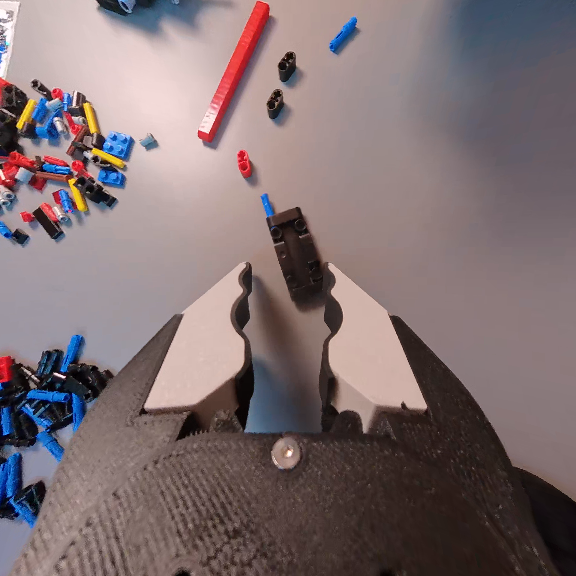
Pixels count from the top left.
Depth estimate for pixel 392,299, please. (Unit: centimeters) 15.3 cm
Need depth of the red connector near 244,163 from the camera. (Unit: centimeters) 15.7 cm
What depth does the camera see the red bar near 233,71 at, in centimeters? 16.1 cm
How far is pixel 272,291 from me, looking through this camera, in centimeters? 15.7 cm
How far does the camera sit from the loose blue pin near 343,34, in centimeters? 16.1 cm
